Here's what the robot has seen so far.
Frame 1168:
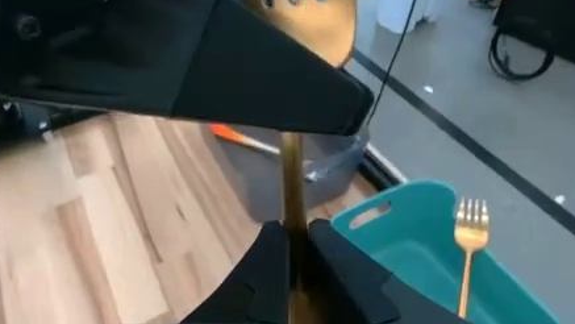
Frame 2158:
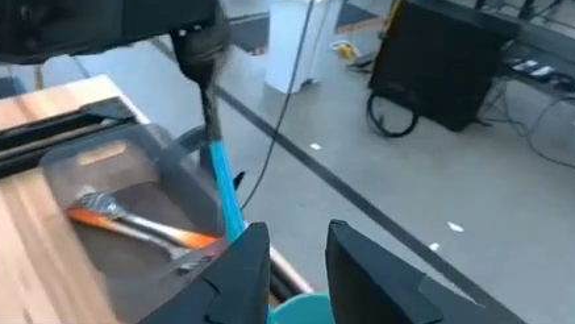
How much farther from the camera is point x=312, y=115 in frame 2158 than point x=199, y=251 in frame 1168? 188.5 centimetres
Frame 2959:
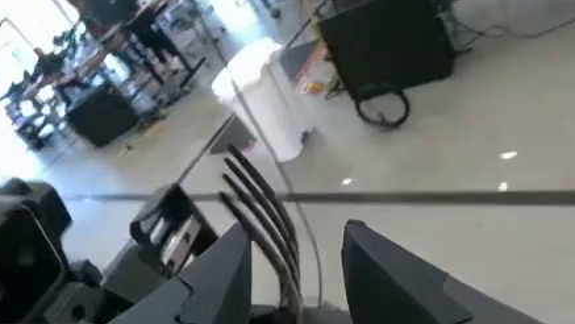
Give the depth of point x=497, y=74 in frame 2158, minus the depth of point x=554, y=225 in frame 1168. 71.4 centimetres
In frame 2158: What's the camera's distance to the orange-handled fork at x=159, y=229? 45.9 centimetres
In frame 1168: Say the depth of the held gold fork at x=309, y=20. 9.8 centimetres
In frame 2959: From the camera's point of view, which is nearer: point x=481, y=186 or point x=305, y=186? Point x=481, y=186
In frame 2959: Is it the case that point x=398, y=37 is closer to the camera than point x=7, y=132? Yes
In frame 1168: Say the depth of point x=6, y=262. 40.7 centimetres
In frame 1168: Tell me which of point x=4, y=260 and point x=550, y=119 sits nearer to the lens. Point x=4, y=260
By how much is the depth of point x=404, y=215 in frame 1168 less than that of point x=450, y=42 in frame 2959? 198.6 centimetres
